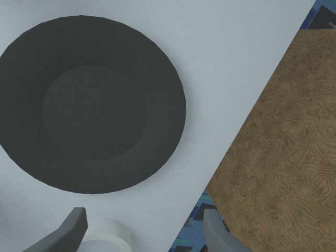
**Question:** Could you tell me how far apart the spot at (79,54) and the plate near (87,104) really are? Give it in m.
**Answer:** around 0.046 m

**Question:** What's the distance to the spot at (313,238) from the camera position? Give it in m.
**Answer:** around 0.463 m

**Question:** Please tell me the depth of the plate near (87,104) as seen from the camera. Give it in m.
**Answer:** around 0.188 m

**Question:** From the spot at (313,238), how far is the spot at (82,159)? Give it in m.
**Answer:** around 0.522 m

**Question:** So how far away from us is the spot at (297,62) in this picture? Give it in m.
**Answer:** around 0.626 m

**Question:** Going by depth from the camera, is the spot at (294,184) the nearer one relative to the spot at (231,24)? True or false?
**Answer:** false

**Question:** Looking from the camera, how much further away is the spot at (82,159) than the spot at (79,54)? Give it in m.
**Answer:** around 0.044 m

